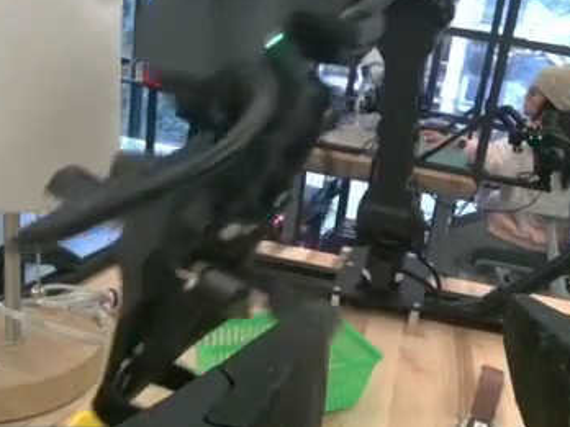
State how much farther from the camera the spot at (272, 252) is than the spot at (239, 156). Answer in cm.
=> 59.9 centimetres
How far off is the spot at (20, 102) from the spot at (423, 331), in cm?
=> 49.9 centimetres
Work out how far the spot at (423, 331) is from the camera's viewpoint. Answer in cm.
=> 66.1 centimetres
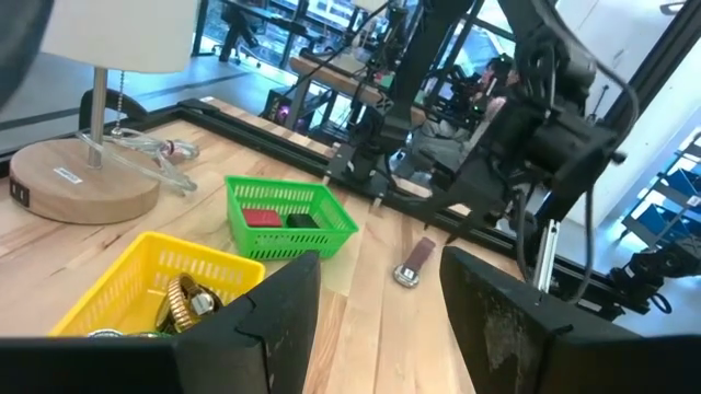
State how much farther from the camera the spot at (196, 120) is than the spot at (516, 197). Answer in cm.
=> 29.0 centimetres
How far off is the spot at (516, 197) from the spot at (196, 120), in cm?
=> 58.8 centimetres
Work out how far the spot at (236, 280) is from the camera's viewpoint. Answer in cm.
=> 33.4 centimetres
